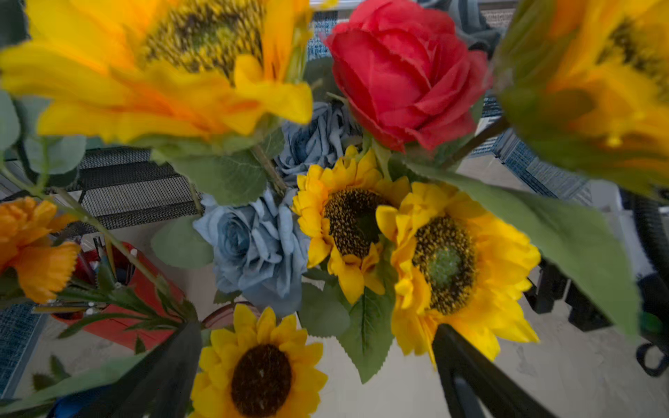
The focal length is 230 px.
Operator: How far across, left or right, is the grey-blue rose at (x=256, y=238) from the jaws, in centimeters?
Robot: Left: 3.7 cm.
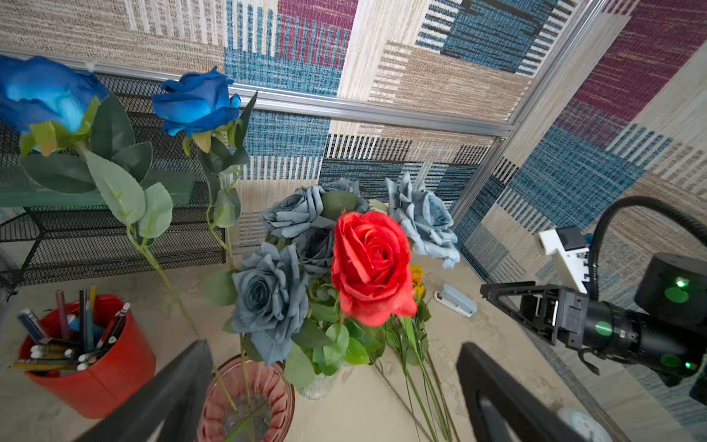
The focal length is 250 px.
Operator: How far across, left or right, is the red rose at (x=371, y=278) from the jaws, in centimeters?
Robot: Right: 2.2 cm.
